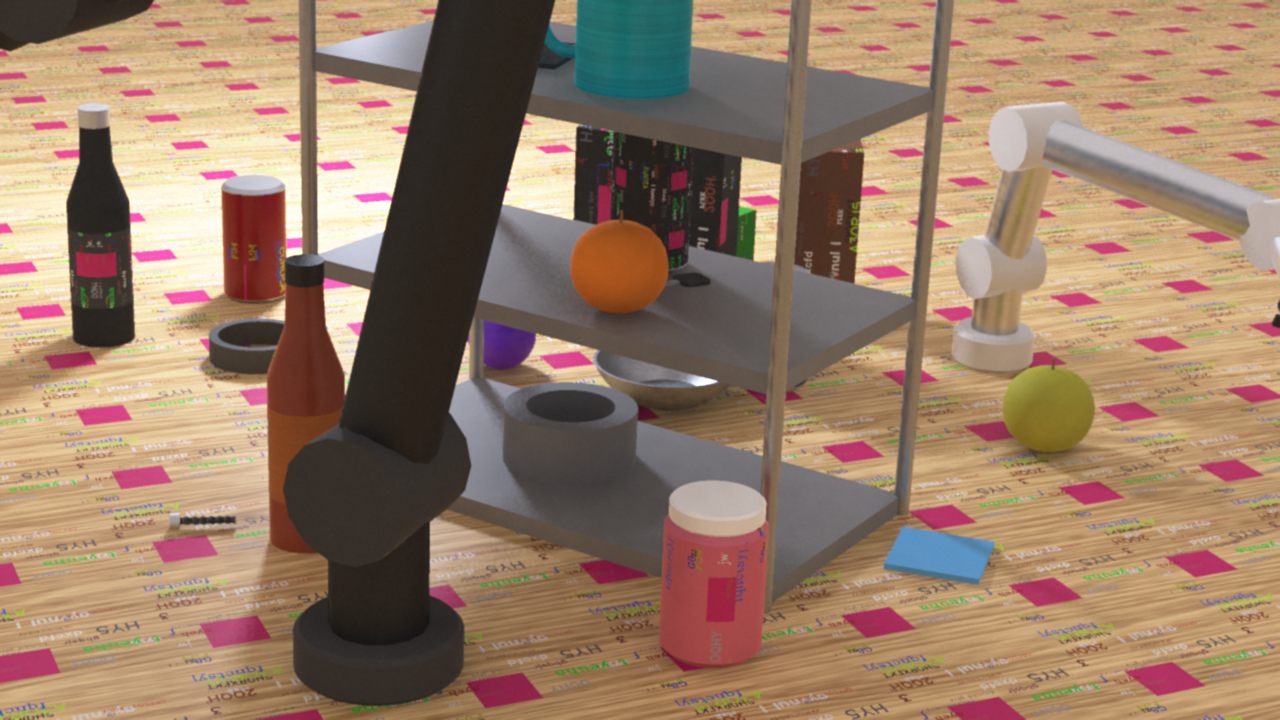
1. For the jar at (x=713, y=574) and the bottle at (x=99, y=239), which is farther from the camera?
I think the bottle.
2. How distant is the bottle at (x=99, y=239) from the jar at (x=713, y=574), in feet?
The distance is about 2.8 ft.
3. For this photo, is point (x=879, y=504) or the can at (x=254, y=238) closer to the camera?
Point (x=879, y=504) is closer.
4. Figure out whether point (x=335, y=688) or point (x=81, y=182) is nearer the camera.
The closer one is point (x=335, y=688).
5. Next: depth of point (x=248, y=262) minus depth of point (x=412, y=77). Answer in feet.
About 1.8 ft further away.
